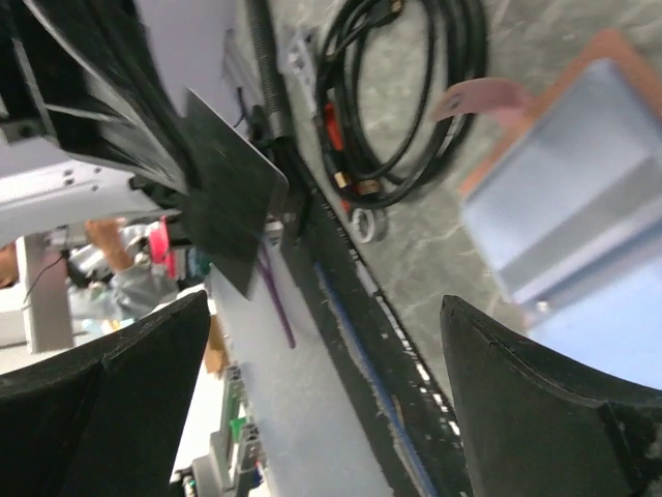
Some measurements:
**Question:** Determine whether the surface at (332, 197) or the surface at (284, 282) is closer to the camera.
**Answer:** It's the surface at (332, 197).

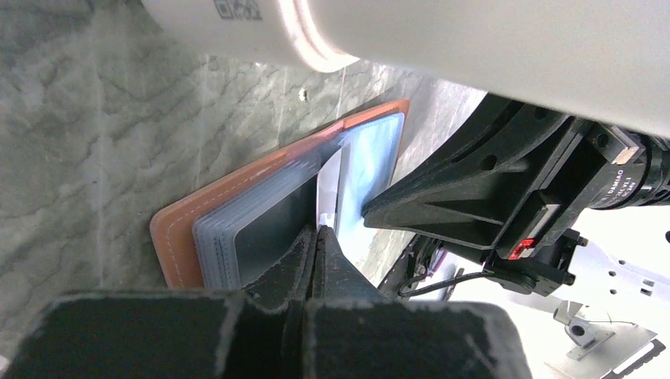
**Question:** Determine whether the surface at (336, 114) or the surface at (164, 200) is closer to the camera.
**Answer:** It's the surface at (164, 200).

